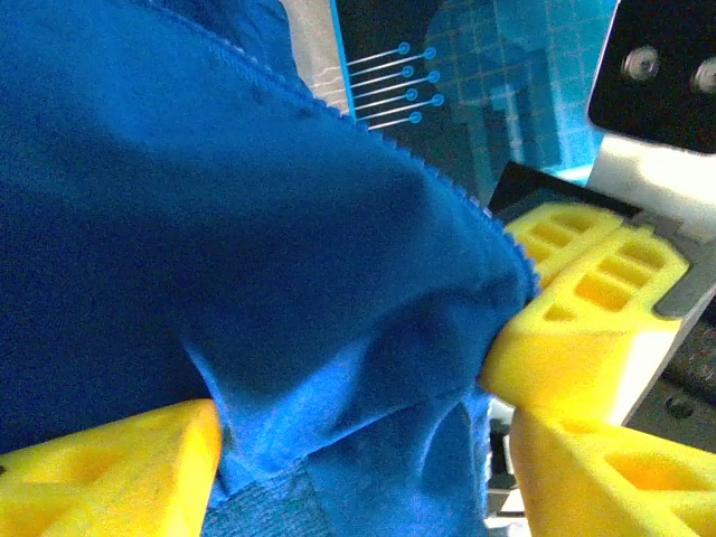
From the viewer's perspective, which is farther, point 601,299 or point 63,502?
point 601,299

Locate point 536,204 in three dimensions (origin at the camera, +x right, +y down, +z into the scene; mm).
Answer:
(56, -20, 135)

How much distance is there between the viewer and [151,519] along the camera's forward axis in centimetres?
7.0

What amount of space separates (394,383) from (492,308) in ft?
0.08

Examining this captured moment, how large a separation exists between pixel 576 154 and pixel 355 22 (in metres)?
0.41

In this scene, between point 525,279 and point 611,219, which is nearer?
point 525,279

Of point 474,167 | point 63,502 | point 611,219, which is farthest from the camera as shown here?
point 474,167

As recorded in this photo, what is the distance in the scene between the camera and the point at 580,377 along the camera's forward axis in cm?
8.9

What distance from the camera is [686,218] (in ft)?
0.41

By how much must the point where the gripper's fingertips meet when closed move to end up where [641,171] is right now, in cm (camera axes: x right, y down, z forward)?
(8.6, -6.4, 3.9)

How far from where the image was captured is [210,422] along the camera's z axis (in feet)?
0.28

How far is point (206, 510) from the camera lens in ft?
0.30

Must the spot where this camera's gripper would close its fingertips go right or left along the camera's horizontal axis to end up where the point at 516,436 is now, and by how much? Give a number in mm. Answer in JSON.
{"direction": "right", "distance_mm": 33}

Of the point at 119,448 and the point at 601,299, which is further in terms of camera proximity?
the point at 601,299

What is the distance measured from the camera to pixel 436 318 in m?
0.09

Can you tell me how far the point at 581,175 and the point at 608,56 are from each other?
59.2 centimetres

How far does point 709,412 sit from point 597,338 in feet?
0.26

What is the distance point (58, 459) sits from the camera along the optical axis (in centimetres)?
6.9

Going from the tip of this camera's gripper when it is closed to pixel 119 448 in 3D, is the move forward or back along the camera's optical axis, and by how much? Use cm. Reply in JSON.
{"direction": "back", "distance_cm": 2.2}

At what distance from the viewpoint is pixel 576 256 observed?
111 millimetres

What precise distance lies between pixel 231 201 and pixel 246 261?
0.46 inches

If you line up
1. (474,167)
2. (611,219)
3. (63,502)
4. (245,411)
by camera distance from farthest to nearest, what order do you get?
1. (474,167)
2. (611,219)
3. (245,411)
4. (63,502)

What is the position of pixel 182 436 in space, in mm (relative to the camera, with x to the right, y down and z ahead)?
(-32, 31, 78)

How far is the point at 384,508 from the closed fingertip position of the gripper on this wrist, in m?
0.02

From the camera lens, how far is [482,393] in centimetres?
9.6

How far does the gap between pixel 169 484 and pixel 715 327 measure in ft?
0.51

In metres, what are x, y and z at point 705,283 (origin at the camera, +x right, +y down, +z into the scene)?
(0.081, 0.004, 0.100)
